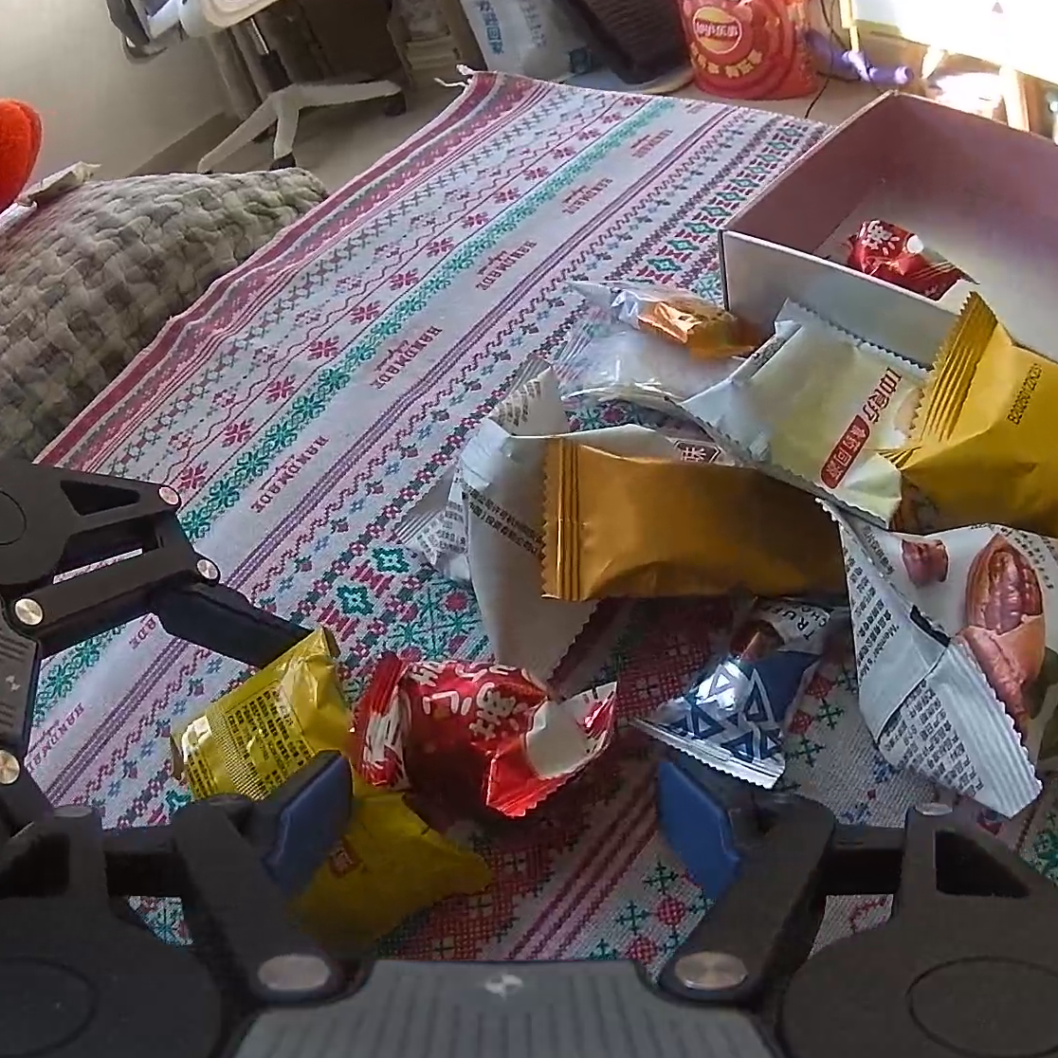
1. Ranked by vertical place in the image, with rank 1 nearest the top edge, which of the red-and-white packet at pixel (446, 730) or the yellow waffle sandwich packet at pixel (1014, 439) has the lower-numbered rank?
the yellow waffle sandwich packet
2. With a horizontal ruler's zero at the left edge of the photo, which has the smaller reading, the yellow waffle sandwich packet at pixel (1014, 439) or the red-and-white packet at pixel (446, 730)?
the red-and-white packet
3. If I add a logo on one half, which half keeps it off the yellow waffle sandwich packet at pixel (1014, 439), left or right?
left
